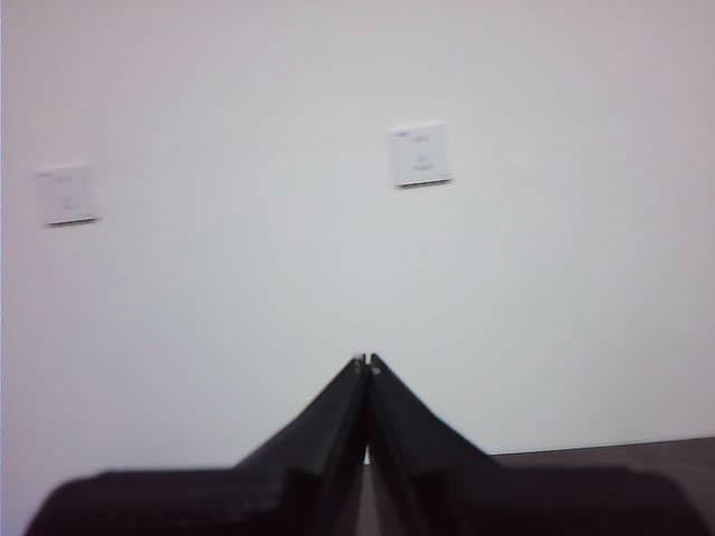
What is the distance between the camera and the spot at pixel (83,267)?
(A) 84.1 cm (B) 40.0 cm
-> (A) 84.1 cm
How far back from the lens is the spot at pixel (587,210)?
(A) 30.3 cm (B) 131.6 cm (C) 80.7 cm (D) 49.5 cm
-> (C) 80.7 cm
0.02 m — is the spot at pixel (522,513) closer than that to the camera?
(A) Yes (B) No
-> (B) No
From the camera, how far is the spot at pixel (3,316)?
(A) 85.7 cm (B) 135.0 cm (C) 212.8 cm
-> (A) 85.7 cm
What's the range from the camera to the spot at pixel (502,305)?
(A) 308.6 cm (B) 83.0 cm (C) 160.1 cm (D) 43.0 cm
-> (B) 83.0 cm
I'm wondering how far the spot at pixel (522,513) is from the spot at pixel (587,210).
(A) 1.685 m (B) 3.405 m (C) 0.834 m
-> (C) 0.834 m
